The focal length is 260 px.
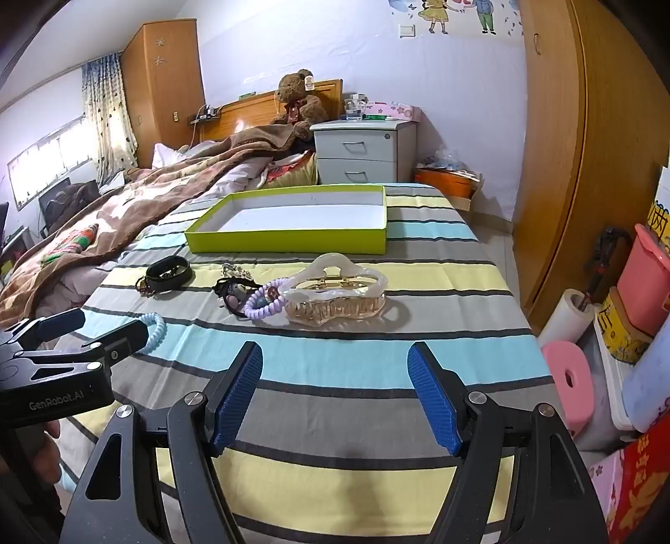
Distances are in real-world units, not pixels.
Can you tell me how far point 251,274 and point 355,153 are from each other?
3.100 ft

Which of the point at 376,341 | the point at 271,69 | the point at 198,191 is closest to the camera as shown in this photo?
the point at 376,341

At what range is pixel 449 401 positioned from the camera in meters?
0.072

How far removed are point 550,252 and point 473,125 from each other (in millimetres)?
910

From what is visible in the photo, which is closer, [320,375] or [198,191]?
[320,375]

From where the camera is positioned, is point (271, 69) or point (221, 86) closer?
point (271, 69)

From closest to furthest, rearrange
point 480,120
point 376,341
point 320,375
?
point 320,375 → point 376,341 → point 480,120

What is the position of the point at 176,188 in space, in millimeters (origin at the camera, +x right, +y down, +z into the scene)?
(-692, -405, 931)

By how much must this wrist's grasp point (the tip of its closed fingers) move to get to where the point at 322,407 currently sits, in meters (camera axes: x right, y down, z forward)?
(-0.008, 0.049, 0.030)

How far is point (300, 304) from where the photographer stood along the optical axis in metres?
0.203

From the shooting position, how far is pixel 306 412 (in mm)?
157

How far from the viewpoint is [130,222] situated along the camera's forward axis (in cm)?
62.6

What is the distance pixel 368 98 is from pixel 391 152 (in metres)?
0.613

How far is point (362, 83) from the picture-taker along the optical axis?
1.190m

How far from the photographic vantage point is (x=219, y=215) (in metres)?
0.406

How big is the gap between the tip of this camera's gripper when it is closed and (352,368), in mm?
62

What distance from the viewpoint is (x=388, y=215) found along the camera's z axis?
14.72 inches

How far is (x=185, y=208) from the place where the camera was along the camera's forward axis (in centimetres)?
51.8

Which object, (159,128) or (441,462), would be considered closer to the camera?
(441,462)

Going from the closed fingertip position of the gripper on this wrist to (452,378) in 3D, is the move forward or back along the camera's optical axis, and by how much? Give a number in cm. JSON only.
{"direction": "back", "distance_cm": 4.6}

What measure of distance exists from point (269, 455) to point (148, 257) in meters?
0.379

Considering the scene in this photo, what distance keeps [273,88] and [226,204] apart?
5.365 ft

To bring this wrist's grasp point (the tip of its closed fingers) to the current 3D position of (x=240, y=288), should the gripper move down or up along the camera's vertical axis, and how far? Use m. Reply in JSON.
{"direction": "up", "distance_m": 0.028}

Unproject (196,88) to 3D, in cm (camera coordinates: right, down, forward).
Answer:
(-126.8, -178.1, 162.7)

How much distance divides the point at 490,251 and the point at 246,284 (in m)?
1.253

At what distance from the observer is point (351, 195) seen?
1.322 ft

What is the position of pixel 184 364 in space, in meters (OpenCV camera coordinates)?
(-0.129, 0.073, 0.190)
